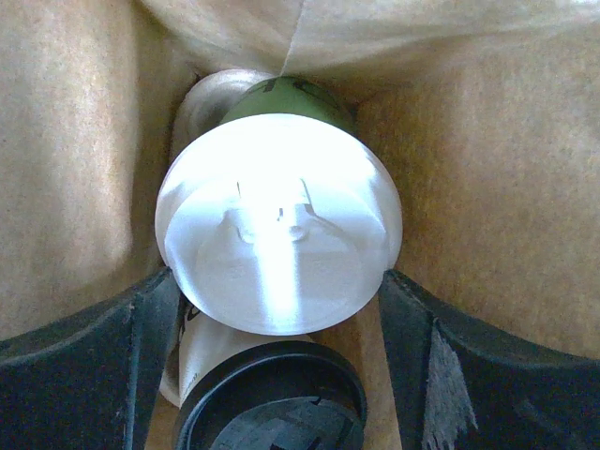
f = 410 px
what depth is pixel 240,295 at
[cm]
About 14.6 cm.
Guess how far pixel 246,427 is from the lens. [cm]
About 14.0 cm.
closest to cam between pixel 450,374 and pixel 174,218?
Pixel 450,374.
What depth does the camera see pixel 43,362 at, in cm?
About 6.8 cm.
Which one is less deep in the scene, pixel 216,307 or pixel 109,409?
Pixel 109,409.
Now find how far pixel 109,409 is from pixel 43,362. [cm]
About 3.0 cm.
